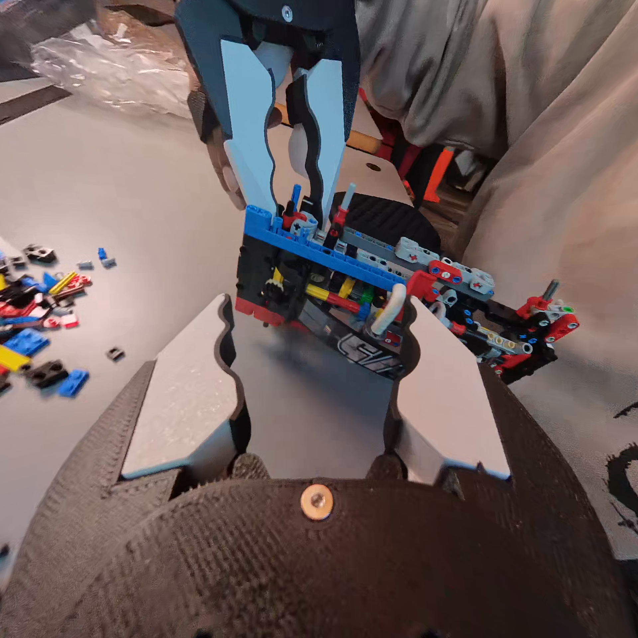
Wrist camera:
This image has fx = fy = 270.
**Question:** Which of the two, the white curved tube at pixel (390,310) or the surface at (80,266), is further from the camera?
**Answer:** surface at (80,266)

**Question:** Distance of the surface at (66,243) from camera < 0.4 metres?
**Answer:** yes

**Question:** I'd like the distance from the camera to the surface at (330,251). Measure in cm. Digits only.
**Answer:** 16.1

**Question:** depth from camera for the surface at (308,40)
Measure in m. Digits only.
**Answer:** 0.146

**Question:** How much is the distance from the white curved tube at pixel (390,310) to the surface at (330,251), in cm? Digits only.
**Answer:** 5.0

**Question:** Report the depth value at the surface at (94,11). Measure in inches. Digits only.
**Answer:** 17.5

